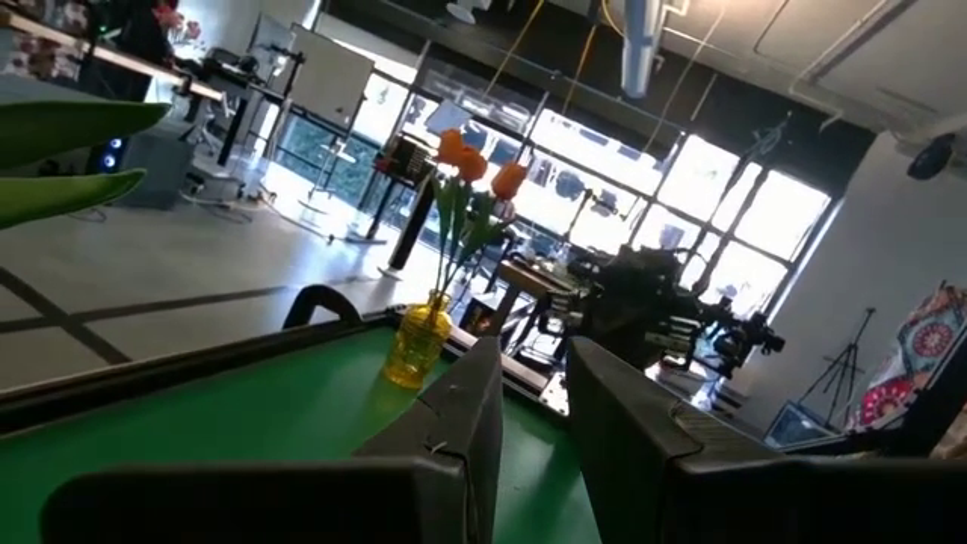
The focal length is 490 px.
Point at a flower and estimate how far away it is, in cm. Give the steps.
Pixel: (508, 180)
Edges: (498, 196), (517, 163)
Size in the image = √((517 − 498)² + (196 − 163)²) = 38 px
Actual size ≈ 4.2 cm
Depth = focal length × actual size ÷ size in the image = 490 × 4.2 ÷ 38 = 54.2 cm
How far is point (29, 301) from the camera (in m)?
1.791
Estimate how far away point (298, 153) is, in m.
4.922
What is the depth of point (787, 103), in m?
4.370
